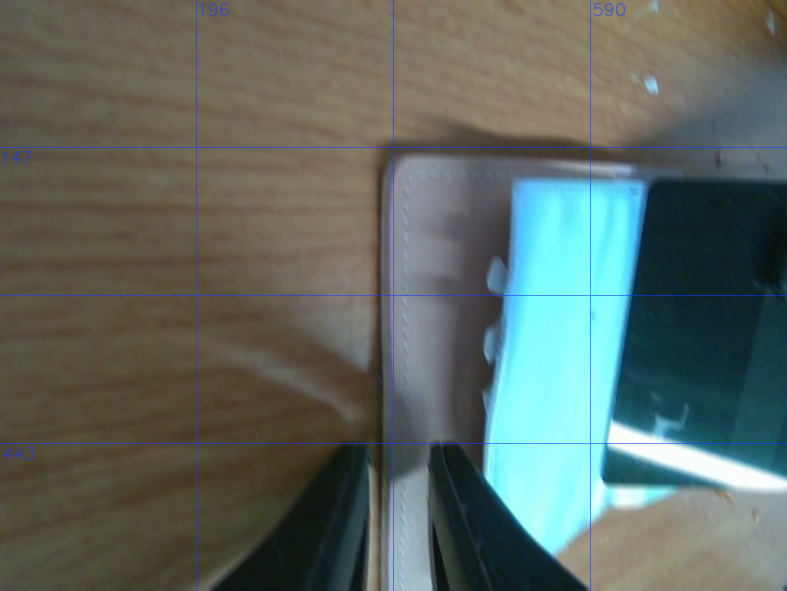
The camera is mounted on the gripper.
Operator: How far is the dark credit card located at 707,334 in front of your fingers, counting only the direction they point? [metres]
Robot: 0.038 metres
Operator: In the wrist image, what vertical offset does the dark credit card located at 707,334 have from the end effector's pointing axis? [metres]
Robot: 0.010 metres up
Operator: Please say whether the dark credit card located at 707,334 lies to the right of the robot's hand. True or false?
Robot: true
